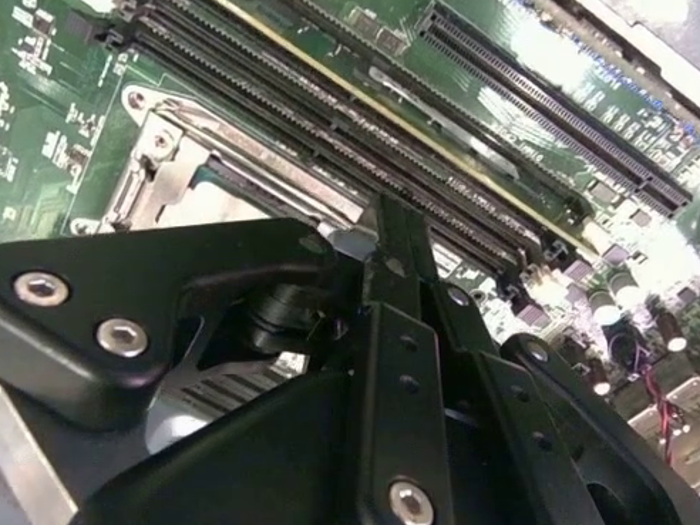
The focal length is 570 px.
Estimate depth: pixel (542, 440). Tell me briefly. 3.4 inches or so.
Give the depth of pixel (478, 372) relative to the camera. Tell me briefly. 3.8 inches or so.
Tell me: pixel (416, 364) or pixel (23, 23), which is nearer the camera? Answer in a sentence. Pixel (416, 364) is closest.
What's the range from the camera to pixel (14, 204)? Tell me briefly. Approximately 7.8 inches.
